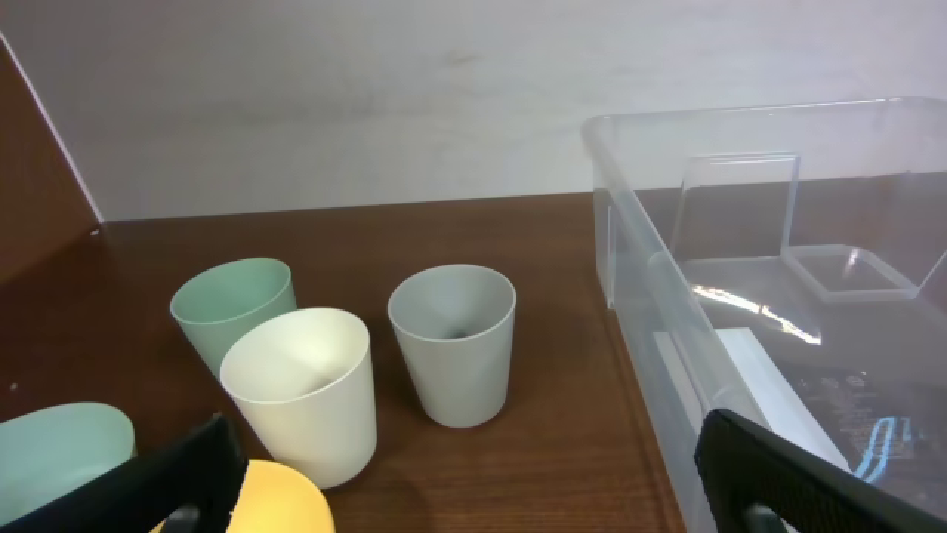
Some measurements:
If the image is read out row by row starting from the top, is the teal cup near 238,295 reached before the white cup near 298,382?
yes
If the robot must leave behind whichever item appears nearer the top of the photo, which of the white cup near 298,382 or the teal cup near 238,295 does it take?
the white cup
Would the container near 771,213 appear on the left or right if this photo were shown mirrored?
left
